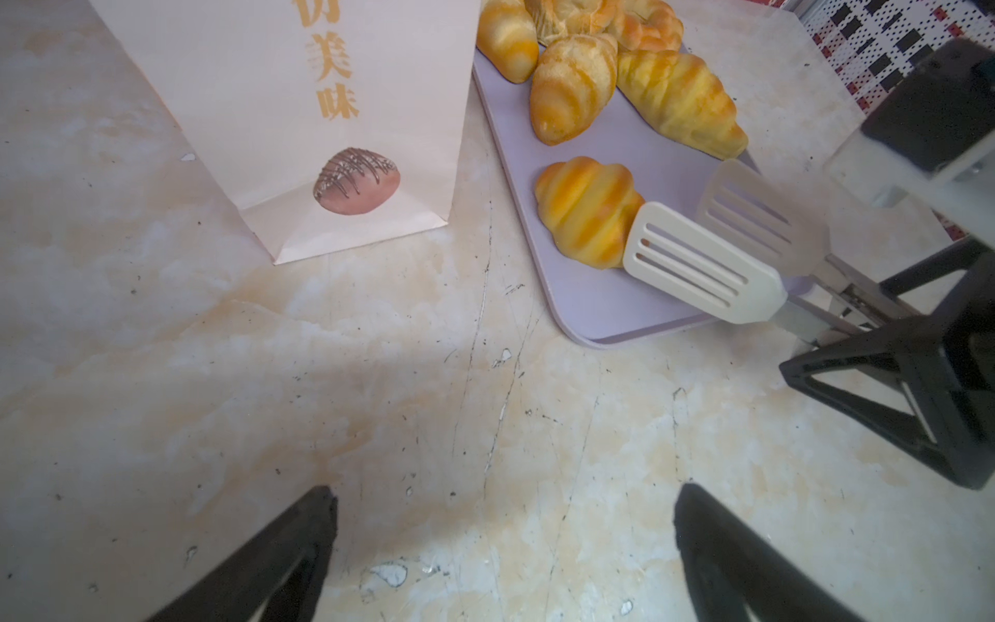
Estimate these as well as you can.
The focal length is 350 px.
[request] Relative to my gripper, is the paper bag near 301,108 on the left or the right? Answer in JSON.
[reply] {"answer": "left"}
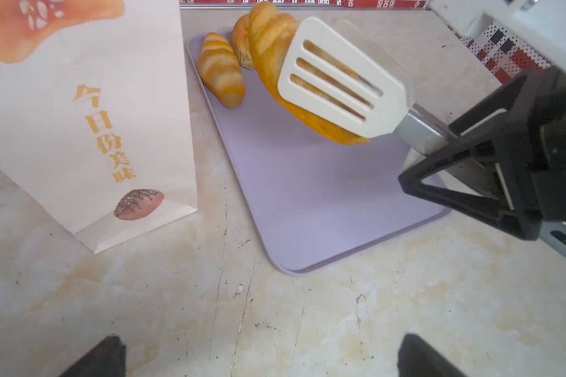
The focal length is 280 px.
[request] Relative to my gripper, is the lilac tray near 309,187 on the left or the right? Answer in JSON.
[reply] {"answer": "right"}
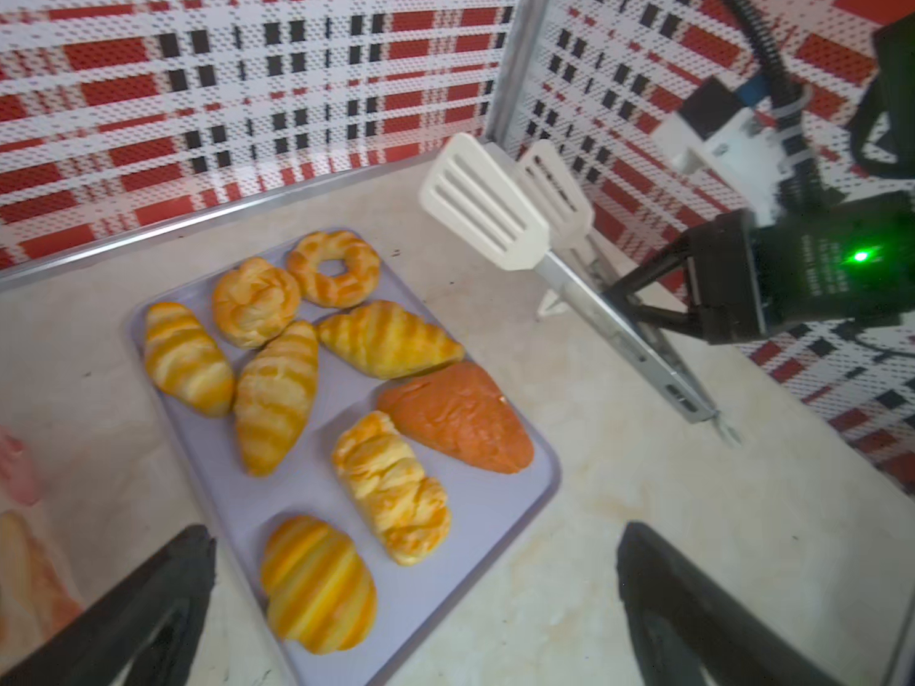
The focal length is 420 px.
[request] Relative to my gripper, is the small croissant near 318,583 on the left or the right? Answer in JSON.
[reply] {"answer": "left"}
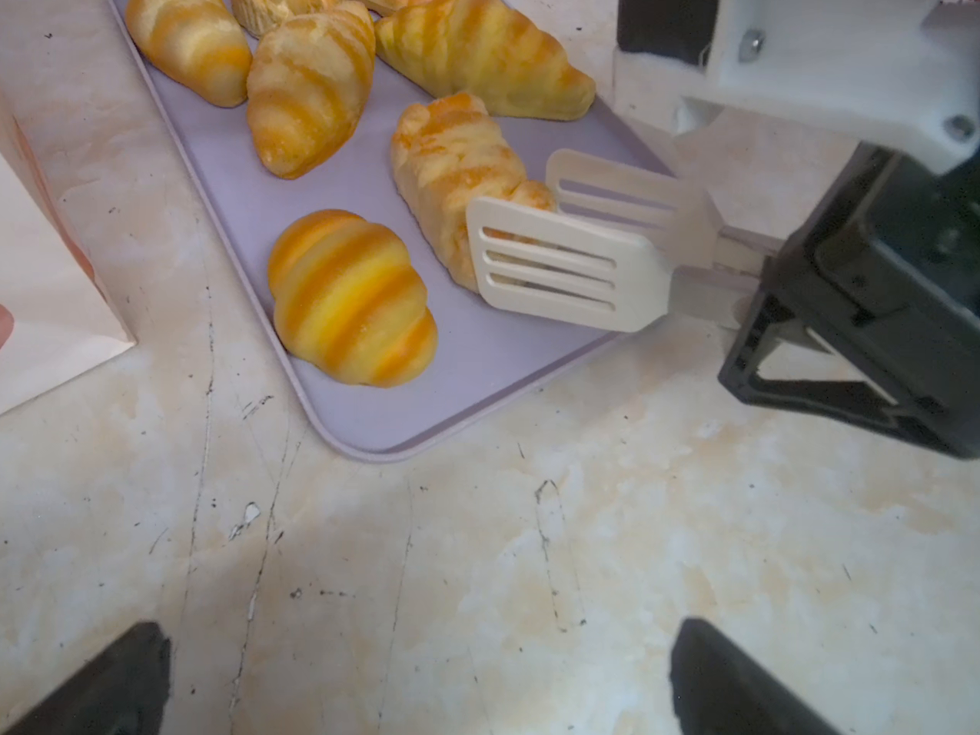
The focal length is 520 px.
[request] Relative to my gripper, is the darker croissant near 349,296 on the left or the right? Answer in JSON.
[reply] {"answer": "left"}
